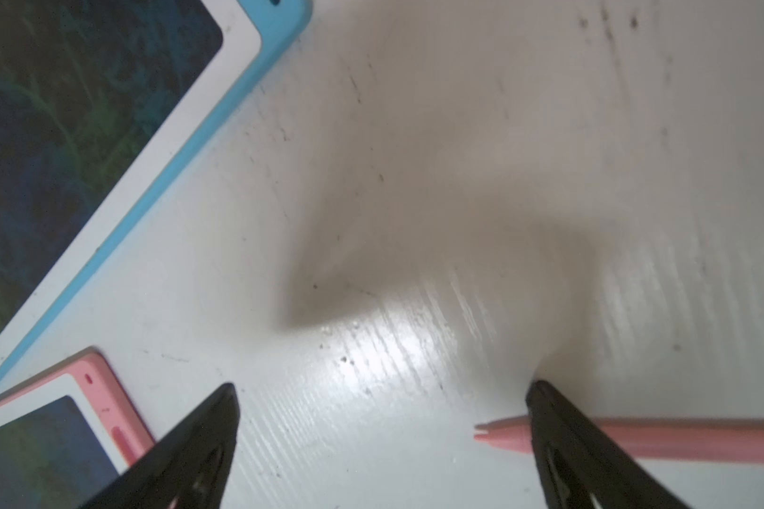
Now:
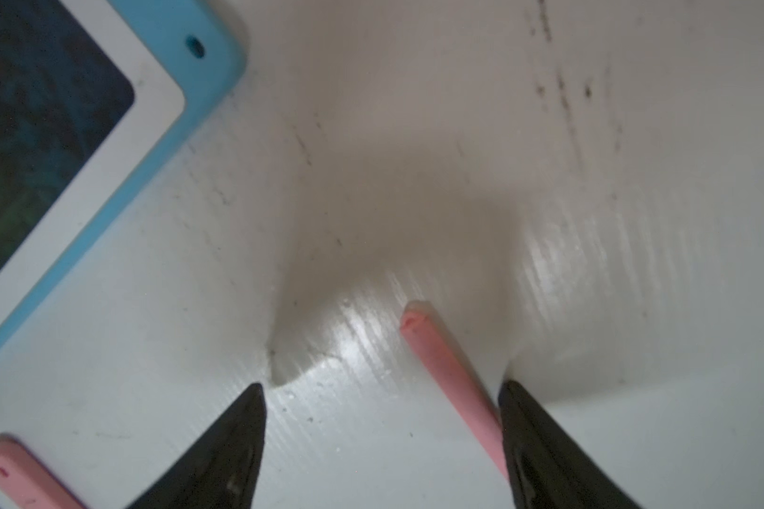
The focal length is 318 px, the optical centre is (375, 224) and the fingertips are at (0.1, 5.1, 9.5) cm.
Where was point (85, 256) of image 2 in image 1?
[171, 185]
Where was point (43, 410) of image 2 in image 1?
[124, 327]
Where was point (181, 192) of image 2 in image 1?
[251, 129]
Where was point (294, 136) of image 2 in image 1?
[348, 77]
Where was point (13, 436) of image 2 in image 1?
[100, 349]
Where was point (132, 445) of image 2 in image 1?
[188, 369]
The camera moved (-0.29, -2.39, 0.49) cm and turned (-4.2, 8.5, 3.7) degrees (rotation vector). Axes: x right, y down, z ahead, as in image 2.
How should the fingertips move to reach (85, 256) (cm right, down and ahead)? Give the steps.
Same point in image 1: (171, 185)
Lens distortion: small
With the camera's turn undone = (171, 185) rotated by (4.2, -8.5, -3.7) degrees = (91, 172)
Shift in y = 172 − 256 = -84 px
Pixels from centre = 172 − 224 = -52 px
Depth = (focal length × move down − pixels from centre × move ahead) / shift = (318 × (-2.39) − (-52) × 0.49) / (-84) = (-760.02 − (-25.48)) / (-84) = -734.54 / (-84) = 8.7 cm
Right of the camera = (x − centre x) × depth / focal length = (85 − 375) × 8.7 / 318 = -7.9 cm
Down from the camera = (y − centre y) × depth / focal length = (256 − 224) × 8.7 / 318 = 0.9 cm
From the fingertips = (right, down, depth) − fingertips = (-7.9, 0.9, 8.7) − (0.1, 5.1, 9.5) = (-8.0, -4.2, -0.8) cm
If I closed now, would that point be between the fingertips? no
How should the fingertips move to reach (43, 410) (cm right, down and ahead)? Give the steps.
Same point in image 1: (124, 327)
Lens distortion: small
With the camera's turn undone = (124, 327) rotated by (4.2, -8.5, -3.7) degrees = (52, 334)
Shift in y = 334 − 410 = -76 px
Pixels from centre = 334 − 224 = 110 px
Depth = (focal length × move down − pixels from centre × move ahead) / shift = (318 × (-2.39) − 110 × 0.49) / (-76) = (-760.02 − 53.9) / (-76) = -813.92 / (-76) = 10.7 cm
Right of the camera ≈ -11.2 cm
Down from the camera ≈ 5.9 cm
From the fingertips = (right, down, depth) − fingertips = (-11.2, 5.9, 10.7) − (0.1, 5.1, 9.5) = (-11.3, 0.8, 1.2) cm
If I closed now, would that point be between the fingertips? no
